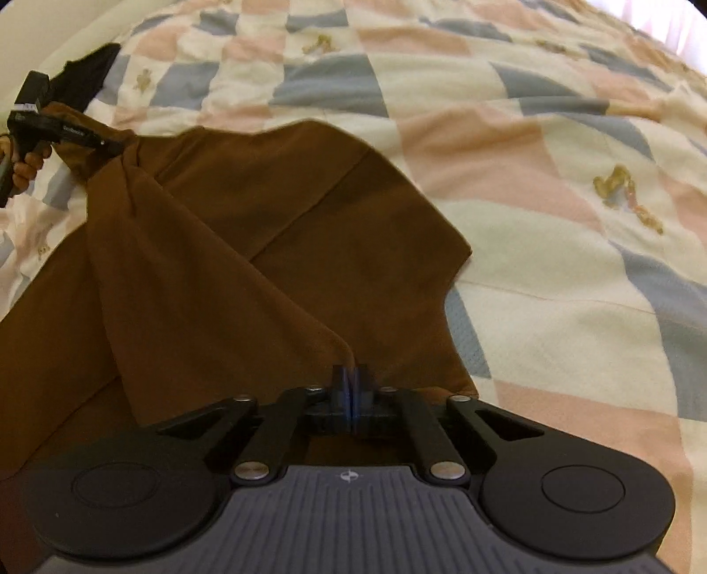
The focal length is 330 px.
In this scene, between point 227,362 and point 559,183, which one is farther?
point 559,183

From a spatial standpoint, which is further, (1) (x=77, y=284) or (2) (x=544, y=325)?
(1) (x=77, y=284)

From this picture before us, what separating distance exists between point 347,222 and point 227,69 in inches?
15.80

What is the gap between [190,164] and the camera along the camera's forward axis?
264 millimetres

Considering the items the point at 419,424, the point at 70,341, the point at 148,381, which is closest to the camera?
the point at 419,424

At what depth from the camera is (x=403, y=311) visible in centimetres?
18.5

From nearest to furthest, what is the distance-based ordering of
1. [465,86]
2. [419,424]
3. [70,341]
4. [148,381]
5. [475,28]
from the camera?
[419,424], [148,381], [70,341], [465,86], [475,28]

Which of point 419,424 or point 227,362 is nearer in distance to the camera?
point 419,424

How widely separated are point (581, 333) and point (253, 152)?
271 millimetres

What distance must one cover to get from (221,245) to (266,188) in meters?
0.073

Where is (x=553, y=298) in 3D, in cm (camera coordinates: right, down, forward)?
(11.9, -0.2, 17.2)

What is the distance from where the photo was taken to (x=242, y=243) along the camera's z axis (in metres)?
0.221

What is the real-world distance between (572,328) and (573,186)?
12.0 centimetres

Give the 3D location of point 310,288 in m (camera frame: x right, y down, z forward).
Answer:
(-0.026, -0.008, 0.201)

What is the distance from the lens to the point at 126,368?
6.40 inches

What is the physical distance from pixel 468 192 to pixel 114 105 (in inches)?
23.69

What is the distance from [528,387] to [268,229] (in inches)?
7.59

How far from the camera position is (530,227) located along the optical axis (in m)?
0.191

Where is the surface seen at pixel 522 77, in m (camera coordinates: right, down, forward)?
(0.173, -0.230, 0.248)

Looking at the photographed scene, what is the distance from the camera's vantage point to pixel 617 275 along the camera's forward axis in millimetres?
165

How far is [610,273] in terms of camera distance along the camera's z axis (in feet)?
0.547

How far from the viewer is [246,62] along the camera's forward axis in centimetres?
38.8

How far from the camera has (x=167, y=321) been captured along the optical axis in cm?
17.3
